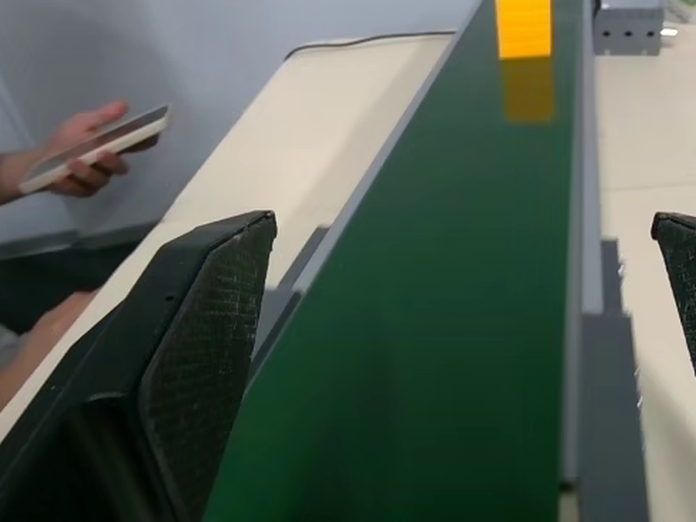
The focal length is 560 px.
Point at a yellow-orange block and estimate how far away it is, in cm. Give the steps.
Location: (522, 3)
Opposite edges: (496, 17), (550, 17)
Size in the image = 550 - 496 = 54 px
True size ~ 3.1 cm
Depth = focal length * true size / size in the image = 560 * 3.1 / 54 = 32.1 cm
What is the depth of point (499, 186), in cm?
22.2
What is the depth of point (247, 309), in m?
0.090
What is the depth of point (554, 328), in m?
0.155
